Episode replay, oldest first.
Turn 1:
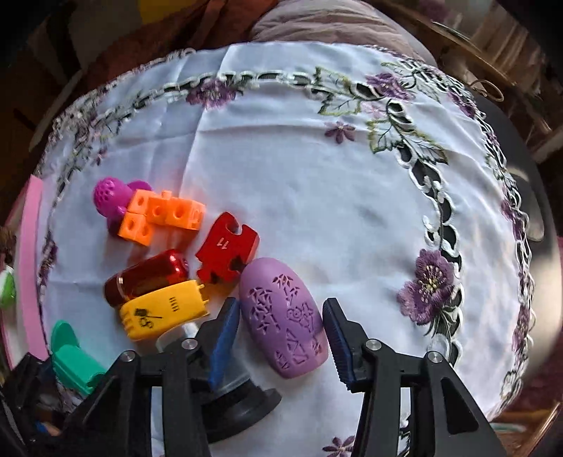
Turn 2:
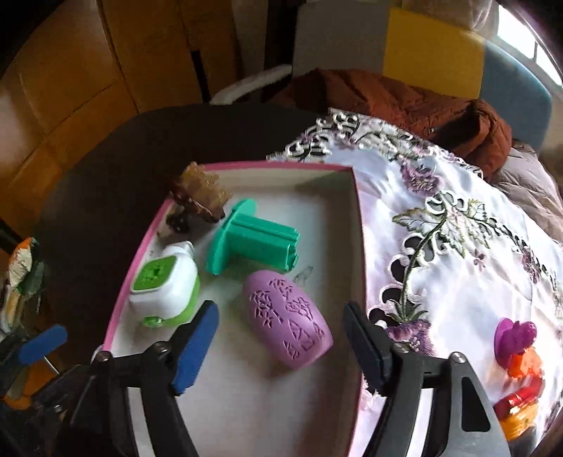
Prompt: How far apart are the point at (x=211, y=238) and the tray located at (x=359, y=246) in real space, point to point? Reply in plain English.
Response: Close to 0.131 metres.

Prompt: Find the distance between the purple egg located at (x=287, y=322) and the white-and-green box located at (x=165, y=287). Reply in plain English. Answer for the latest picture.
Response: Looks like 0.078 metres.

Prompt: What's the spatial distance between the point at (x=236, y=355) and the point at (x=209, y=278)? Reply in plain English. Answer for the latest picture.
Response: Estimated: 0.068 metres.

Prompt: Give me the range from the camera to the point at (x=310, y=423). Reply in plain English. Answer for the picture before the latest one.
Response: I'd estimate 0.111 metres.

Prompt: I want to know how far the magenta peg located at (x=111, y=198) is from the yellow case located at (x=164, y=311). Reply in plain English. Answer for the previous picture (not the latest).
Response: Close to 0.091 metres.

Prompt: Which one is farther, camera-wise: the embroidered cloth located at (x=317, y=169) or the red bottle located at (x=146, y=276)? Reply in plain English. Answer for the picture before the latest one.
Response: That's the embroidered cloth.

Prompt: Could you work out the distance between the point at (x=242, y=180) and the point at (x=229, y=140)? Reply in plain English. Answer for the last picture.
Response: Roughly 0.124 metres in a straight line.

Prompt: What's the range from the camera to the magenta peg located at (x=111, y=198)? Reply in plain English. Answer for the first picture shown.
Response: Roughly 0.118 metres from the viewpoint.

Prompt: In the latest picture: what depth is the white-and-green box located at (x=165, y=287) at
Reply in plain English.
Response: Its depth is about 0.121 metres.

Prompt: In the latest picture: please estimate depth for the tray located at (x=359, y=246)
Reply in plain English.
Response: I'd say 0.151 metres.

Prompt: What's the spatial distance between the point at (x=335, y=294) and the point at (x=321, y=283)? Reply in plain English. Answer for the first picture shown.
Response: Just about 0.012 metres.

